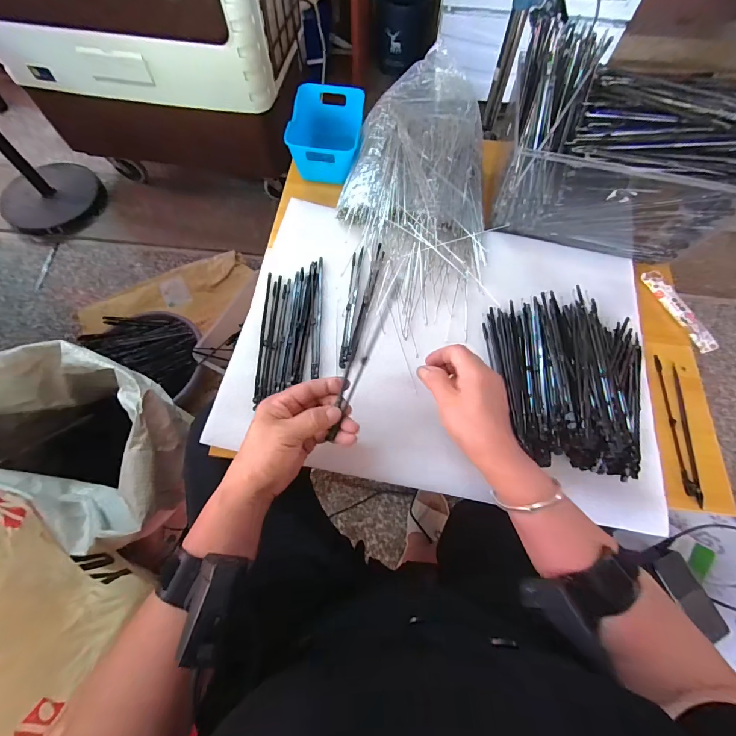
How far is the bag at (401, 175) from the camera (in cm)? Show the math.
Edge pixels: (401, 76), (406, 338)
Real size ~ 36.7 cm
Size in pixels = sqrt((406 - 401)**2 + (338 - 76)**2) = 262 px
Focal length ~ 350 px
Distance from the camera = focal length * real size / size in pixels = 350 * 36.7 / 262 = 49.0 cm
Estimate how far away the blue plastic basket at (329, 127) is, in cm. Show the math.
Edge pixels: (324, 84), (324, 183)
Real size ~ 15.8 cm
Size in pixels = 183 - 84 = 99 px
Distance from the camera = focal length * real size / size in pixels = 350 * 15.8 / 99 = 55.9 cm
